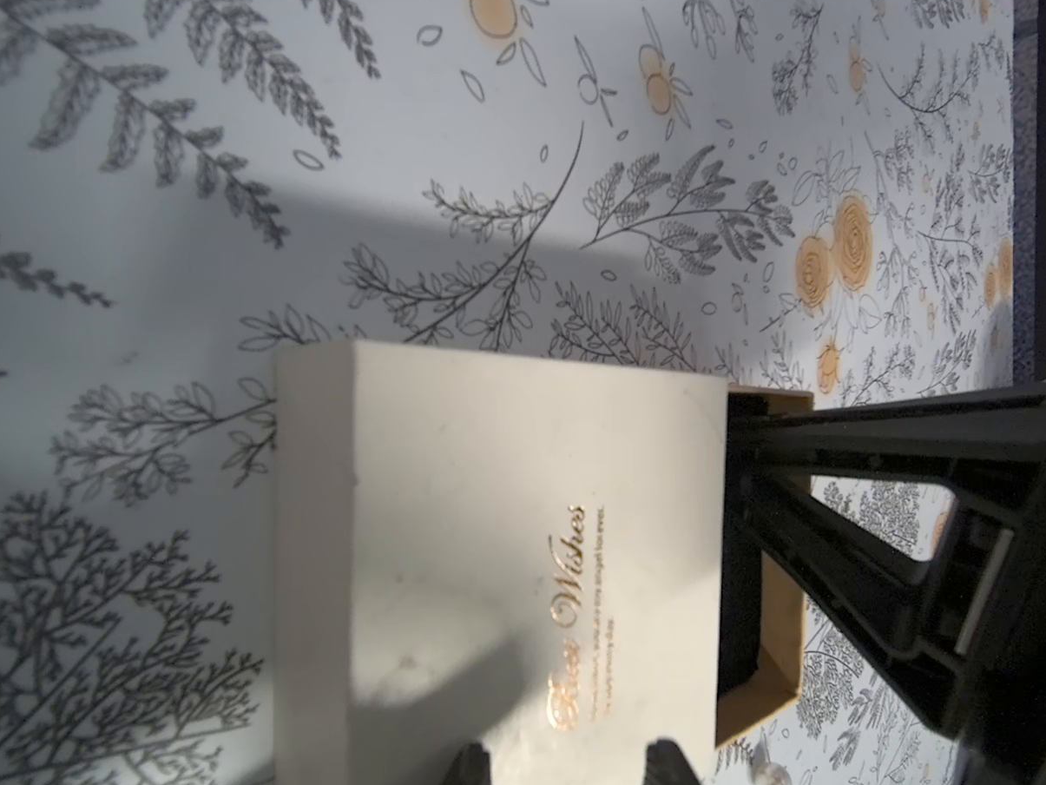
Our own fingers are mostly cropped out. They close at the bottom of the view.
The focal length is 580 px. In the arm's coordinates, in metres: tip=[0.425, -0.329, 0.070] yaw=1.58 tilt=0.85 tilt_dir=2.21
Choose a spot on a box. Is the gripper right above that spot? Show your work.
Box: pixel (502, 495)
Going straight down, the gripper lands at: (519, 744)
Error right in the image ≈ -0.006 m
Error up in the image ≈ 0.042 m
Image right, in the arm's axes = (cos(yaw), sin(yaw)) = (cos(1.58), sin(1.58)) = (-0.009, 1.000)
Image up, in the arm's axes = (-sin(yaw), cos(yaw)) = (-1.000, -0.009)
Move = error right * image right + error up * image up = -0.006 * (-0.009, 1.000) + 0.042 * (-1.000, -0.009) = (-0.042, -0.006) m
Target = tip + move = (0.425, -0.329) + (-0.042, -0.006) = (0.383, -0.335) m
Distance to move = sqrt((-0.042)^2 + (-0.006)^2) = 0.042 m
Lined up (within 0.02 m)? 0.042 >= 0.02, so no
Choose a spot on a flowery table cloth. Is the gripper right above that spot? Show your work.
Flowery table cloth: pixel (102, 155)
Going straight down, the gripper lands at: (519, 744)
Error right in the image ≈ -0.055 m
Error up in the image ≈ 0.092 m
Image right, in the arm's axes = (cos(yaw), sin(yaw)) = (cos(1.58), sin(1.58)) = (-0.009, 1.000)
Image up, in the arm's axes = (-sin(yaw), cos(yaw)) = (-1.000, -0.009)
Move = error right * image right + error up * image up = -0.055 * (-0.009, 1.000) + 0.092 * (-1.000, -0.009) = (-0.092, -0.056) m
Target = tip + move = (0.425, -0.329) + (-0.092, -0.056) = (0.333, -0.385) m
Distance to move = sqrt((-0.092)^2 + (-0.056)^2) = 0.108 m
Lined up (within 0.02 m)? 0.108 >= 0.02, so no
